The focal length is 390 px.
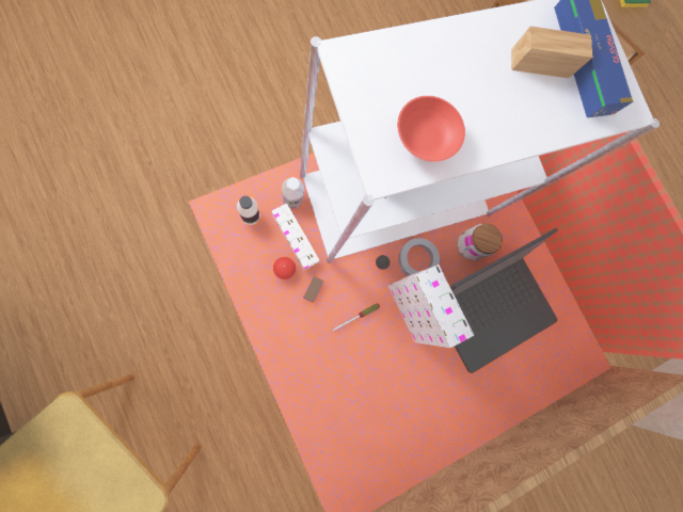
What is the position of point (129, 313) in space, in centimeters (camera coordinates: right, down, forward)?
(-85.9, 23.1, 159.8)

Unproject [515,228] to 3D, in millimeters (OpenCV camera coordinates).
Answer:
(519, -81, 1171)

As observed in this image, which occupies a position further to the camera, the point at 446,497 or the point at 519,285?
the point at 519,285

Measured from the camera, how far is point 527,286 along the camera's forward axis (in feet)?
3.71

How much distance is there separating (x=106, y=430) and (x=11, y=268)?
90.9 centimetres

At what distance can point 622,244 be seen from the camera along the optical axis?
1.07m

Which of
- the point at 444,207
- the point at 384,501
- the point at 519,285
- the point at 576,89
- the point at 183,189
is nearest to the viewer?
the point at 576,89

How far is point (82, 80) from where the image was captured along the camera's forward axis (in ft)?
5.68

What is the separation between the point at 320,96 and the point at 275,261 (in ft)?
3.77

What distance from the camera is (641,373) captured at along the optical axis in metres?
1.03

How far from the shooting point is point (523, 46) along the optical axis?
0.59m

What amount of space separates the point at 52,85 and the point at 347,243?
5.178 feet

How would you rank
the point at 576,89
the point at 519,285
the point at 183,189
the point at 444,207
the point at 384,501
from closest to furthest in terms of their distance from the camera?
1. the point at 576,89
2. the point at 444,207
3. the point at 384,501
4. the point at 519,285
5. the point at 183,189

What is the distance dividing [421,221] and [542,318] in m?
0.44

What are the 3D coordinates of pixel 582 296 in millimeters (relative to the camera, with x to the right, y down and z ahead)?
(790, 131, 1295)

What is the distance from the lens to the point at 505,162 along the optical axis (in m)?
0.59

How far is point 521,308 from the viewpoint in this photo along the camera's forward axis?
1119mm

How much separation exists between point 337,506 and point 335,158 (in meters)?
0.84

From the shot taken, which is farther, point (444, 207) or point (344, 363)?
point (344, 363)

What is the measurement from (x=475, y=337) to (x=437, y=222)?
338 millimetres

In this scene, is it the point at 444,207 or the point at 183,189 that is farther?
the point at 183,189

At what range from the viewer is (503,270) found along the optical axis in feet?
3.71

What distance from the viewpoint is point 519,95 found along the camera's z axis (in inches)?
24.06
